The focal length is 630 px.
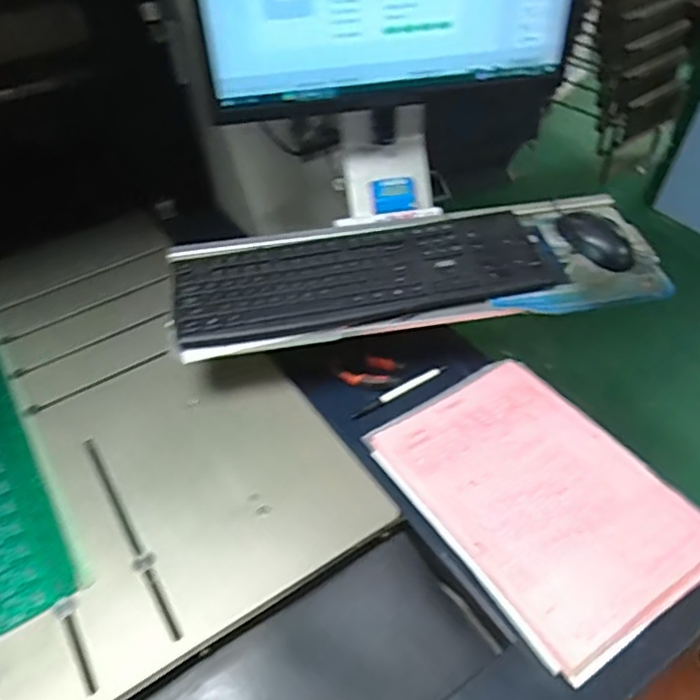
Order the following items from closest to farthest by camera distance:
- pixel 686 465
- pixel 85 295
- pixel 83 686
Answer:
pixel 83 686 < pixel 85 295 < pixel 686 465

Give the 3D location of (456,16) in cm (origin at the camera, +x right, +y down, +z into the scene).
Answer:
(12.1, -38.0, 71.8)

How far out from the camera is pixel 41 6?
1.082m

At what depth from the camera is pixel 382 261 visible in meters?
0.772

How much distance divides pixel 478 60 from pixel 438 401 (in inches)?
16.32

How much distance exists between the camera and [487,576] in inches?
23.72

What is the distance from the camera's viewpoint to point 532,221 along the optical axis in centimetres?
84.7

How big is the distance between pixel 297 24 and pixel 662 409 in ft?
5.447

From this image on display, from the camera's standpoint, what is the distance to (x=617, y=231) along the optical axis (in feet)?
2.628

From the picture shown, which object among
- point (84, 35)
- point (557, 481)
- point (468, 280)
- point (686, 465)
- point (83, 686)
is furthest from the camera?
point (686, 465)

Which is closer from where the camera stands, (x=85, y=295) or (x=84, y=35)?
(x=85, y=295)

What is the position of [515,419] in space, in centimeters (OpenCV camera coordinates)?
(19.1, 8.1, 73.4)

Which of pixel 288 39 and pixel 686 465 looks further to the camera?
pixel 686 465

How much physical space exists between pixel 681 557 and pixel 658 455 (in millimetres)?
1451

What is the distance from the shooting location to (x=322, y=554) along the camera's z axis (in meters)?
0.636

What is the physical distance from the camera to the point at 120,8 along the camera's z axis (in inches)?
44.85

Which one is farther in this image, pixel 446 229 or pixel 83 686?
pixel 446 229

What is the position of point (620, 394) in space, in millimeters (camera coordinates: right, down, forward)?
(829, 136, 1946)

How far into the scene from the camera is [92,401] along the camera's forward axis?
79.4 cm

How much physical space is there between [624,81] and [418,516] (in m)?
2.465

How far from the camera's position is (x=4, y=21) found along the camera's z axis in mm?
1050

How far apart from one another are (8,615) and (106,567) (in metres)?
0.092

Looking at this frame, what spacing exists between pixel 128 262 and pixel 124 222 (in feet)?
0.427
